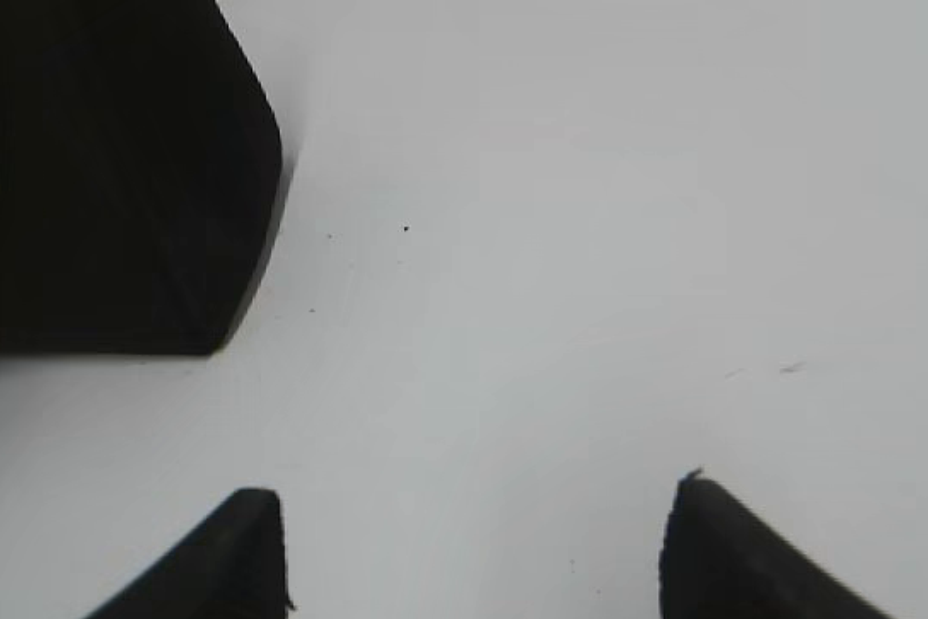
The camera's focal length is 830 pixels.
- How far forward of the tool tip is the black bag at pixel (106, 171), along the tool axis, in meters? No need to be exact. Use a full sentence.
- To be level with the black bag at pixel (106, 171), the gripper must still advance 0.24 meters.
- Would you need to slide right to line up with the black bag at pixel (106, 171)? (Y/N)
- N
